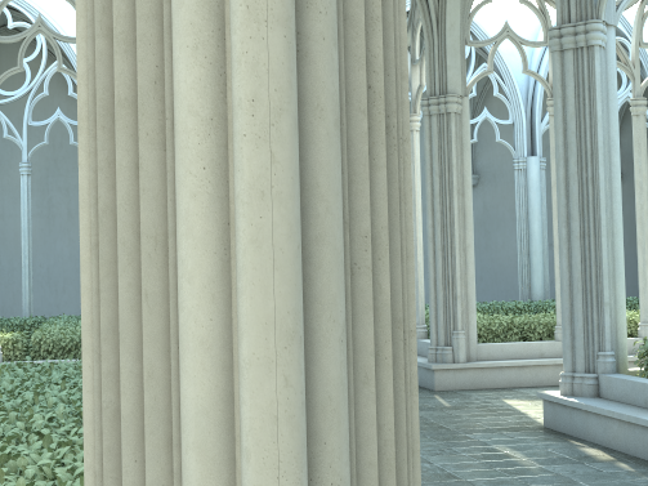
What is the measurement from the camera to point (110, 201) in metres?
2.30

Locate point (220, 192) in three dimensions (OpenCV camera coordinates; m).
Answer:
(-0.20, -0.10, 2.17)

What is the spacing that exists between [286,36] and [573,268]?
382 inches

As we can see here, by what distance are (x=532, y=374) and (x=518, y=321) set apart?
3.91 feet

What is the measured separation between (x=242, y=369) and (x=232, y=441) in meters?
0.15

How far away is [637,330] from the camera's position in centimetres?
1717

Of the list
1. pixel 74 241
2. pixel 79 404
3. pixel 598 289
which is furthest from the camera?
pixel 74 241

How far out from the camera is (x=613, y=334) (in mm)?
11354

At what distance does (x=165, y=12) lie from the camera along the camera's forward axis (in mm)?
2228

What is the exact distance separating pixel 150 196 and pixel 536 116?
23747 mm

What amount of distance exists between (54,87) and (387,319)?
26.3 m

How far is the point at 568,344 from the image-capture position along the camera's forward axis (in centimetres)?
1149

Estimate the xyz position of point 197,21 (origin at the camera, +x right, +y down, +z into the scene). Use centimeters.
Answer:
(-24, -42, 217)

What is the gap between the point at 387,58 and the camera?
95.4 inches

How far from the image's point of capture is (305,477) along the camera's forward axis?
6.96 feet

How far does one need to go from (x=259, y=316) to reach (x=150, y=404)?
1.04 feet

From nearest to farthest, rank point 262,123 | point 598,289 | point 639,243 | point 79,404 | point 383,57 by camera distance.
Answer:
point 262,123 < point 383,57 < point 79,404 < point 598,289 < point 639,243

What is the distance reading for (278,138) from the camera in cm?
210

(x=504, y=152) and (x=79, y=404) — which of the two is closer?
(x=79, y=404)

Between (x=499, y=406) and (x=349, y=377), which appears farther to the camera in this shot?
(x=499, y=406)

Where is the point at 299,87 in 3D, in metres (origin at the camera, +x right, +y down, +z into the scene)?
(-0.05, -0.30, 2.20)

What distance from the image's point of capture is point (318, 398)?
219cm
